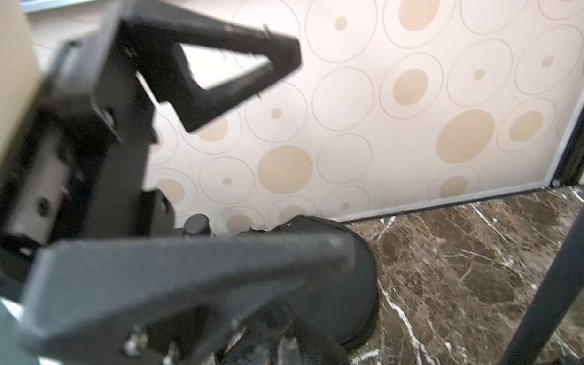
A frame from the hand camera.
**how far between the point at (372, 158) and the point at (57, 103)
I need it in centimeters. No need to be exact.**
Straight line: 54 cm.

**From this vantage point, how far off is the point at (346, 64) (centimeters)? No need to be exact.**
Its depth is about 49 cm.

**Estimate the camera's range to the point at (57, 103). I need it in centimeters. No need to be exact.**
Its depth is about 10 cm.

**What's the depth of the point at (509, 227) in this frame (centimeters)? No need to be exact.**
I'd say 56 cm.

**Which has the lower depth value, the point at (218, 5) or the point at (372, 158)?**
The point at (218, 5), by the look of it.

